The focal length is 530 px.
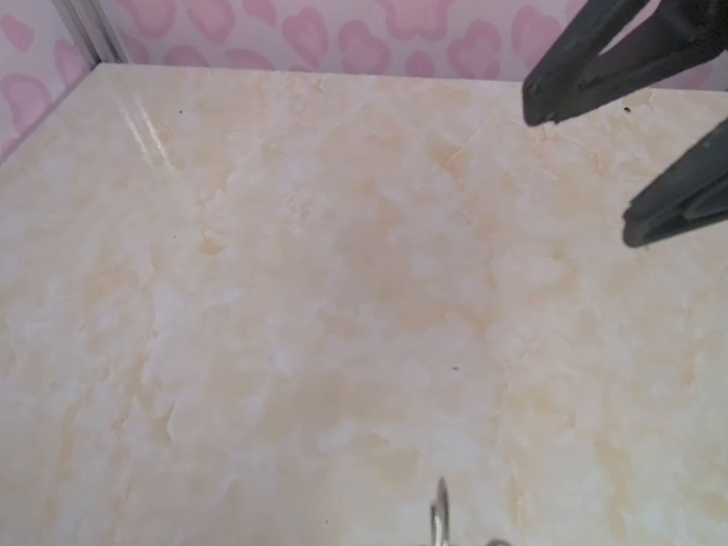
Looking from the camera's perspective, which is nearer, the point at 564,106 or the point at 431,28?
the point at 564,106

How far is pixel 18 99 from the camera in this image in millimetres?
600

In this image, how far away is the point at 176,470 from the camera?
12.83 inches

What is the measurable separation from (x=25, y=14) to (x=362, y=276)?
0.472 meters

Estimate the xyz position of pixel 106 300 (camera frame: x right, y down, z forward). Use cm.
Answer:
(-18.4, 1.9, 41.7)

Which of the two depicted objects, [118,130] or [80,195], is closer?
[80,195]

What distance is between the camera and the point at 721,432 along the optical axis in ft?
0.926

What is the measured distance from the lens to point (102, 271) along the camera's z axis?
0.436 metres

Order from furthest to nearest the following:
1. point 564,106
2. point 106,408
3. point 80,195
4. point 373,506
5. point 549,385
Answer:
point 80,195
point 106,408
point 549,385
point 373,506
point 564,106

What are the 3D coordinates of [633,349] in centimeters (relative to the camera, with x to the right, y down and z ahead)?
(17.3, 4.6, 32.3)

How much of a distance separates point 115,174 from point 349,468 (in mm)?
347

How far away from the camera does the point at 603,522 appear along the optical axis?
0.873 ft

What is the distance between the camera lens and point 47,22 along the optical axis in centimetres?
62.3

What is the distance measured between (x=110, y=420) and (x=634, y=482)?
31.2 centimetres

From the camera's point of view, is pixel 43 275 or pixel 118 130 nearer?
pixel 43 275

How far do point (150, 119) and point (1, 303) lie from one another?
216 mm

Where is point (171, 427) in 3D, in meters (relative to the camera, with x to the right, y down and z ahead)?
(-0.115, 0.088, 0.344)

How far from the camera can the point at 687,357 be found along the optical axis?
1.029 feet

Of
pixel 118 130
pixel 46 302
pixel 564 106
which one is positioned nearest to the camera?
pixel 564 106

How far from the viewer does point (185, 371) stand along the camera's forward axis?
36.7 centimetres

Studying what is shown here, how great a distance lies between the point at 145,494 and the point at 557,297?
0.277 meters

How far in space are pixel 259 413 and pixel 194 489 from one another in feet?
0.168

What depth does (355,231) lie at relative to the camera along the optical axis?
1.395ft
